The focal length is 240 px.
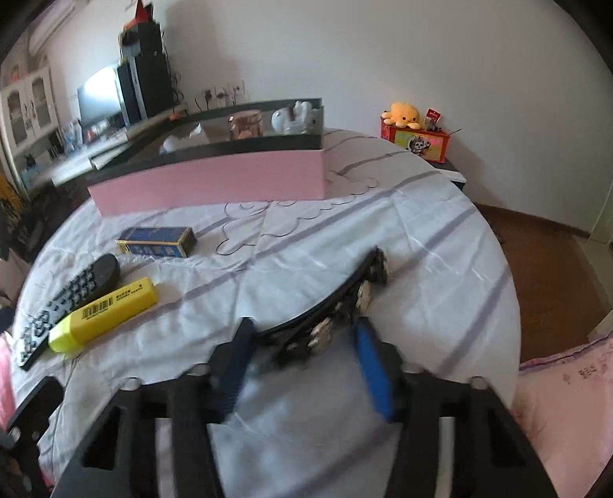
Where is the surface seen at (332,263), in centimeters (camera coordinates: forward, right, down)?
(14.8, 1.6, 0.9)

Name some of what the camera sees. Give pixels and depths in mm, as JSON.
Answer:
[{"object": "black curved hair clip", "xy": [347, 304], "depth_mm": 117}, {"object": "bed", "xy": [426, 245], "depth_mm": 155}]

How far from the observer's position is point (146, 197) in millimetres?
210

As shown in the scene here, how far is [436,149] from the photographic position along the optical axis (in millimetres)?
1002

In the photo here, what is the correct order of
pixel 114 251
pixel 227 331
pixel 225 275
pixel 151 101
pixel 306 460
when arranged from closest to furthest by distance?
pixel 306 460, pixel 227 331, pixel 225 275, pixel 114 251, pixel 151 101

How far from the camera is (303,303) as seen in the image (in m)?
0.128

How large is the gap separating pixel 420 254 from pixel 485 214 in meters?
1.760

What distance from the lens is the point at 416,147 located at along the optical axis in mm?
1015

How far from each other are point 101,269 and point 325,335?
0.174 metres

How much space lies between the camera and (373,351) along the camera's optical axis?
0.084 meters

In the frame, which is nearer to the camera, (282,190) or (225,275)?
(225,275)

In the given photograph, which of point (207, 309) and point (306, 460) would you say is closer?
point (306, 460)

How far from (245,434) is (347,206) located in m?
0.172

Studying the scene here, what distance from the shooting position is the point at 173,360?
0.339ft

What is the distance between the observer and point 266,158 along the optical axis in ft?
0.604

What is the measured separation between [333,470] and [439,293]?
109 millimetres

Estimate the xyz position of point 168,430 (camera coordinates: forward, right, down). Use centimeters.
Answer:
(7.4, -6.4, 8.2)

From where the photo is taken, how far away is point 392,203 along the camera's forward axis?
0.196 m
